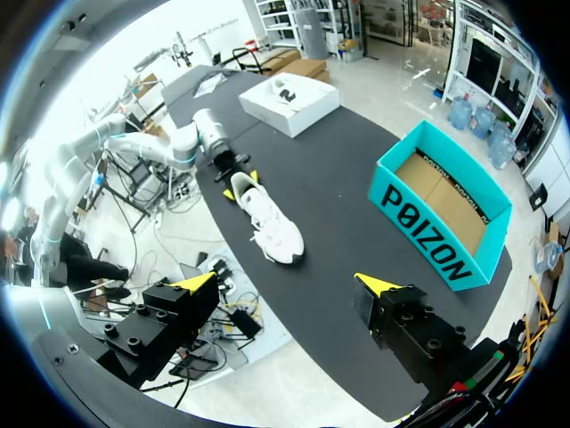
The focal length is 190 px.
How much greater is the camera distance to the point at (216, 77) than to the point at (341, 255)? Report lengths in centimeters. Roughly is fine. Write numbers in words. Seventy-four centimetres
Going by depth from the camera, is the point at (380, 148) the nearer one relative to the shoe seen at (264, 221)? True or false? False
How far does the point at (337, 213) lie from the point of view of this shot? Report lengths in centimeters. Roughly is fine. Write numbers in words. Fifty-two centimetres
